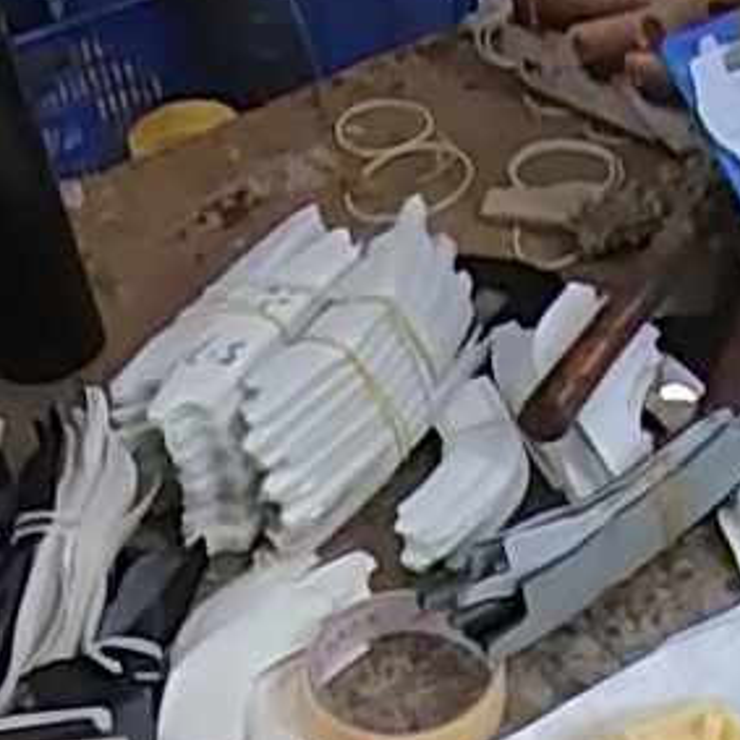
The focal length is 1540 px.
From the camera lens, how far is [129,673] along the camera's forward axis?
66.7cm

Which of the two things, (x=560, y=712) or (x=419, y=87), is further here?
(x=419, y=87)

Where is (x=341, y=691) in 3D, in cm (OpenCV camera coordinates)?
(-1.3, 14.1, 67.0)

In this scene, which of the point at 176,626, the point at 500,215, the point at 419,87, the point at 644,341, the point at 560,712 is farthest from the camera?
the point at 419,87

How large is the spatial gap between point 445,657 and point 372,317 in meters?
0.168

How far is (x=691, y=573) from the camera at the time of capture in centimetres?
69.6

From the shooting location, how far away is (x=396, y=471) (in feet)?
2.476

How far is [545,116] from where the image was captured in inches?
39.91

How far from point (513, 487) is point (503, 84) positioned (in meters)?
0.418

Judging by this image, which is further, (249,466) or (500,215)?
(500,215)

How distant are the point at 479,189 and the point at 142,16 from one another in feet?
4.061

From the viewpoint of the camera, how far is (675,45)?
81.2 cm

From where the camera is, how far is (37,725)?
0.629m

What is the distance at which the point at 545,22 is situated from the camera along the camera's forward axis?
101.4 cm

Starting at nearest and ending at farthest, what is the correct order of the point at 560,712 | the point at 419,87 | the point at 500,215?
the point at 560,712
the point at 500,215
the point at 419,87

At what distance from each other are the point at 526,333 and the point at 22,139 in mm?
288

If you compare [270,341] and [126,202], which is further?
[126,202]

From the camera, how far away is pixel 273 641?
676mm

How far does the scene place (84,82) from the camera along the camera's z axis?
7.333 feet

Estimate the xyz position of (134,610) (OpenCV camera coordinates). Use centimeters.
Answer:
(-10.5, 10.7, 68.9)

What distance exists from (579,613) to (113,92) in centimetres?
171.9

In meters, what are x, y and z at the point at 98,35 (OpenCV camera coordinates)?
(-0.367, -0.452, 2.158)

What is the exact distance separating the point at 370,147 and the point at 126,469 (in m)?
0.374
